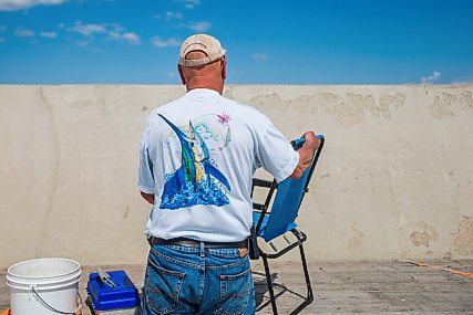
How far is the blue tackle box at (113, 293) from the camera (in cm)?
251.8
